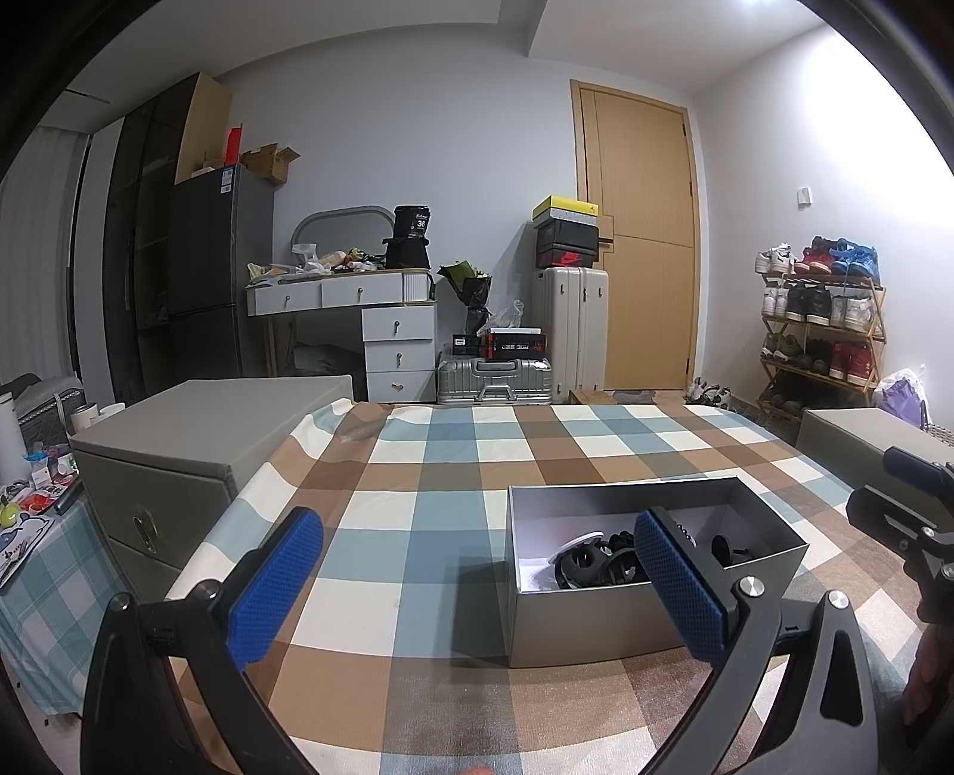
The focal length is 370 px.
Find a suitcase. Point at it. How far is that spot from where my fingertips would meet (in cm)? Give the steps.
Where the fingertips would meet: at (477, 503), depth ≈ 13.1 cm
Suitcase: at (465, 380), depth ≈ 148.3 cm
Ahead = object depth - fingertip depth = 148.3 - 13.1 = 135.2 cm
Right of the fingertips ≈ -5.2 cm
Down from the fingertips ≈ -14.4 cm
Total distance = √(ahead² + right² + down²) = √(135.2² + (-5.2)² + (-14.4)²) = 136.1 cm
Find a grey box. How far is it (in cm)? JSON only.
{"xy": [551, 625], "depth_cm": 14.8}
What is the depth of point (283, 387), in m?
0.547
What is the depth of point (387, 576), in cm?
23.3
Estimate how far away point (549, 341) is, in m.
1.704
